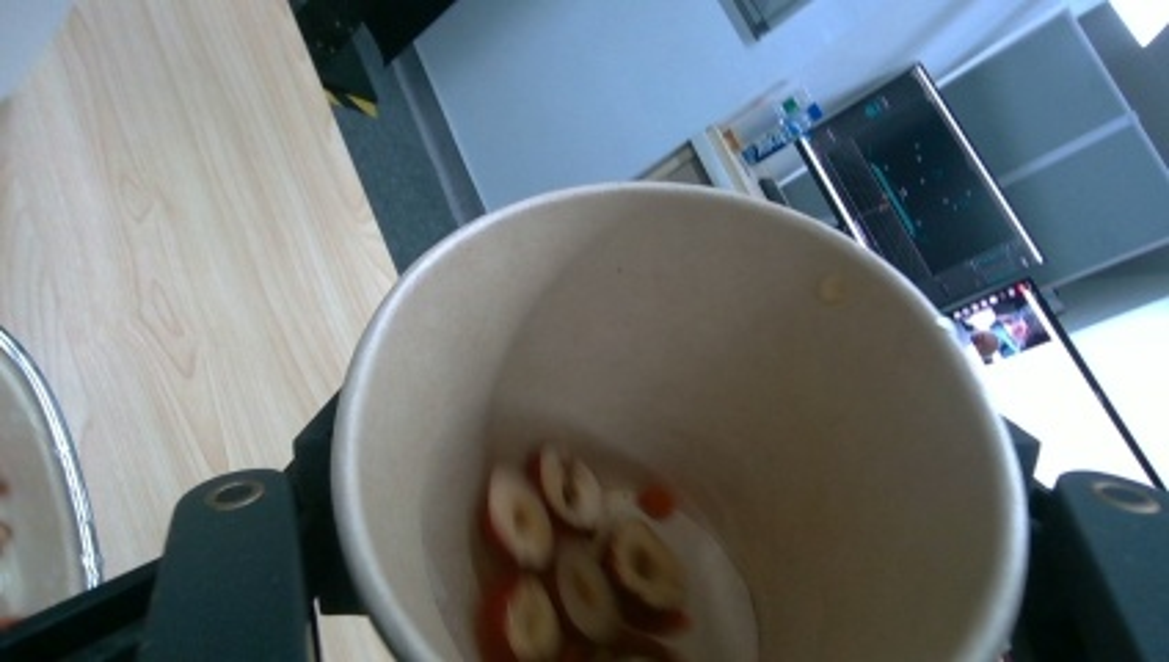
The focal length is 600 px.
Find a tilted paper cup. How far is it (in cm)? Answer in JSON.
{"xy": [773, 343], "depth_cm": 9.7}
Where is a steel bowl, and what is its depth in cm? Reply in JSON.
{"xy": [56, 467], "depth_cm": 16.2}
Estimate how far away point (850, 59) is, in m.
1.374
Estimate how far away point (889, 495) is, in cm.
8.1
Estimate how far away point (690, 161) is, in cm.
143.0
